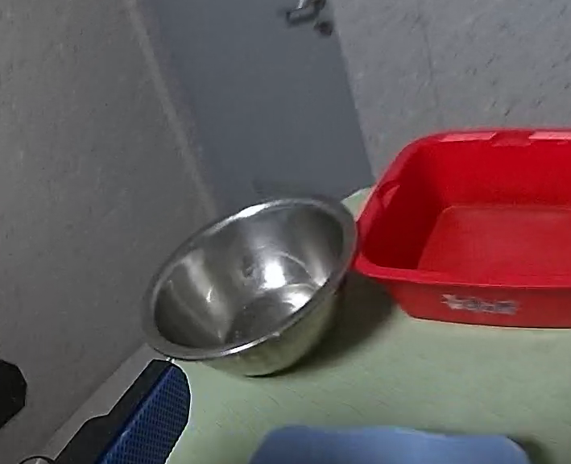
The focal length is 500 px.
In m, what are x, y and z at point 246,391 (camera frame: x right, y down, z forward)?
(-0.037, 0.136, 0.409)

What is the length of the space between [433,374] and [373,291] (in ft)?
0.377

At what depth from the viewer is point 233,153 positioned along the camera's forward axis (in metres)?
1.934

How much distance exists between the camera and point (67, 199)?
167.3cm

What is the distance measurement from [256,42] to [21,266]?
44.06 inches

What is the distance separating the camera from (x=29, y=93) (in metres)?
1.483

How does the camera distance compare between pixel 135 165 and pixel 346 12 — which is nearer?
pixel 346 12

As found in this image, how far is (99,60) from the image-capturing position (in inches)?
64.39

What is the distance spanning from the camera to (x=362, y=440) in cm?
28.1

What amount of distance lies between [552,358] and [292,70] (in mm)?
1286

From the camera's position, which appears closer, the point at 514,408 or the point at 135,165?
the point at 514,408

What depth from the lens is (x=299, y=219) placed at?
482 mm

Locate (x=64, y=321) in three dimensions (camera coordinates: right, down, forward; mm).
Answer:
(-862, 336, 1740)

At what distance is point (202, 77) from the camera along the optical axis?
1774 millimetres

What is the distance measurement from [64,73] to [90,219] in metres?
0.536

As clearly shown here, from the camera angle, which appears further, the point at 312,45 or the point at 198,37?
the point at 198,37

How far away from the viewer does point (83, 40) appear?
1.572 m
